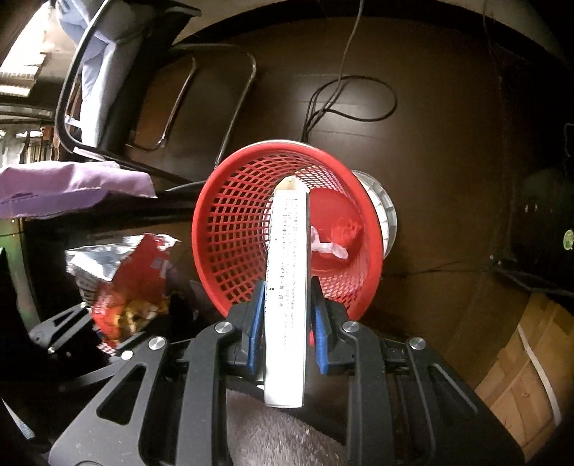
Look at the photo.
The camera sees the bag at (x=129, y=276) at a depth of 112 millimetres.
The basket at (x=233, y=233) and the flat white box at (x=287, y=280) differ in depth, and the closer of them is the flat white box.
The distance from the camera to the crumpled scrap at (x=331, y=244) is 309 millimetres.
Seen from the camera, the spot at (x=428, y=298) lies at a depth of 493 millimetres.
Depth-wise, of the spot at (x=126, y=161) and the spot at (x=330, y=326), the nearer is the spot at (x=330, y=326).
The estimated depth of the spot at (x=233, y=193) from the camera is 262 millimetres.
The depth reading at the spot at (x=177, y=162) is 874 millimetres.
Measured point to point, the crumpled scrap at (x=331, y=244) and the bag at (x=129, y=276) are 255 millimetres apart.
